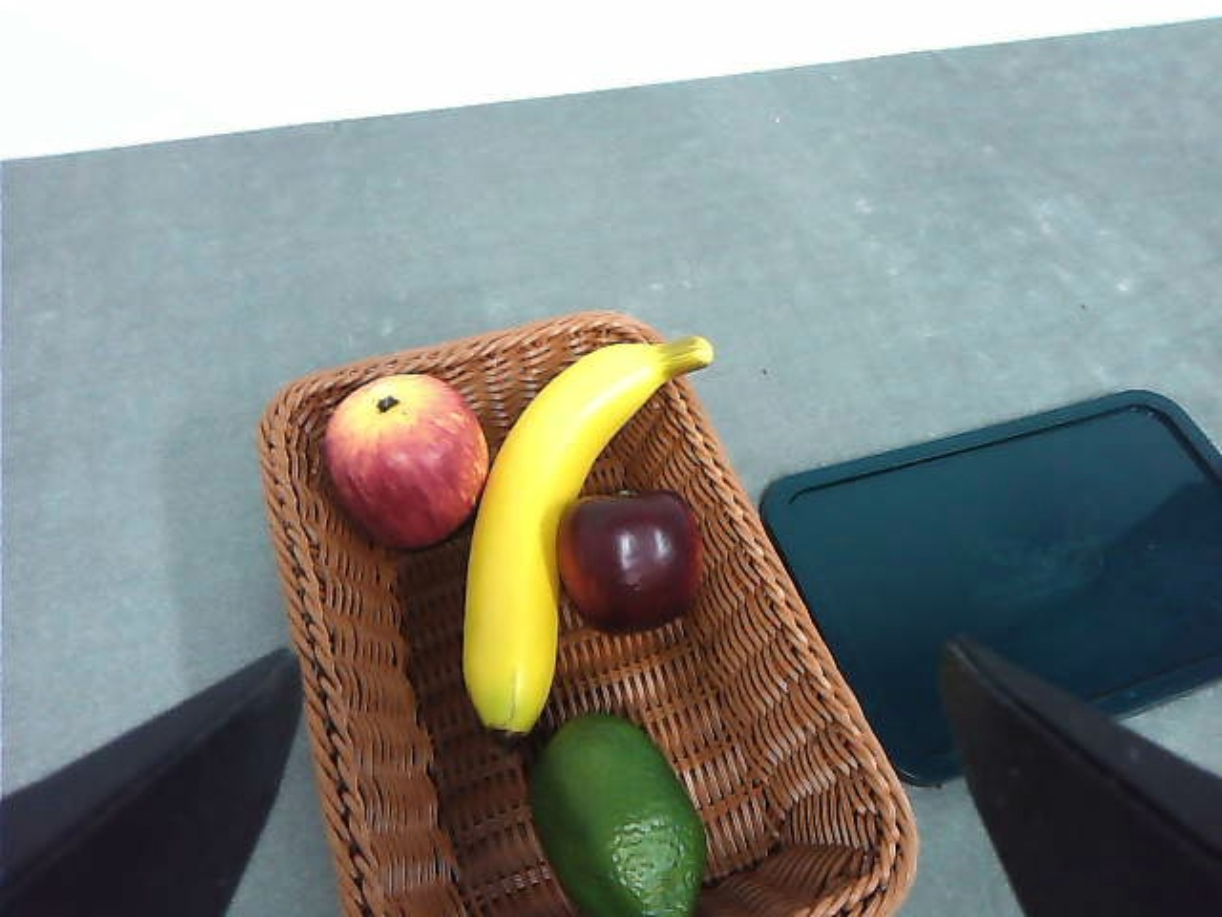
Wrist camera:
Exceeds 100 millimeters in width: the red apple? no
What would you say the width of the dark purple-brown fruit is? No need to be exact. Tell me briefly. In reality, the dark purple-brown fruit is 62 millimeters wide.
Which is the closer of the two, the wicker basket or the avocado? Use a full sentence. Looking at the wicker basket and the avocado, what sits nearer the lens is the avocado.
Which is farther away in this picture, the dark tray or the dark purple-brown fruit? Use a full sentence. Comparing the dark purple-brown fruit and the dark tray, the more distant object is the dark tray.
